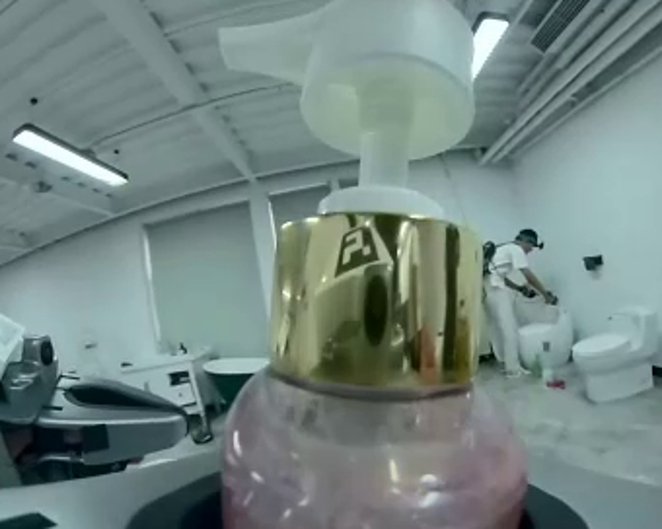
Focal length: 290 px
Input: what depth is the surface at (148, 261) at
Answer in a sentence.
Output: The depth at the surface at (148, 261) is 3.49m.
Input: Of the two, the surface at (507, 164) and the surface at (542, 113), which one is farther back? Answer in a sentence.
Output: Given the surface at (507, 164) and the surface at (542, 113), the farther one from the lens is the surface at (507, 164).
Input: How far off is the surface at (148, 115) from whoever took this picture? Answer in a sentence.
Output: The z-distance from the camera to the surface at (148, 115) is 2.10m.
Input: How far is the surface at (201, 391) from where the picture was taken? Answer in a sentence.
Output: Looking through the camera, the surface at (201, 391) is about 2.89m away.
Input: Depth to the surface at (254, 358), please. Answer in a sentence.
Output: Looking through the camera, the surface at (254, 358) is about 3.22m away.
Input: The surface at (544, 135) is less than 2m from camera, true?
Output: no
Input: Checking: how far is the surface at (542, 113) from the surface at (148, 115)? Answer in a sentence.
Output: The segment joining the surface at (542, 113) and the surface at (148, 115) has a length of 3.32m.
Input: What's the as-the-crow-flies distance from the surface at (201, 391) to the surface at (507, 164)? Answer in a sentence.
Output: The 3D distance between the surface at (201, 391) and the surface at (507, 164) comes to 4.48m.
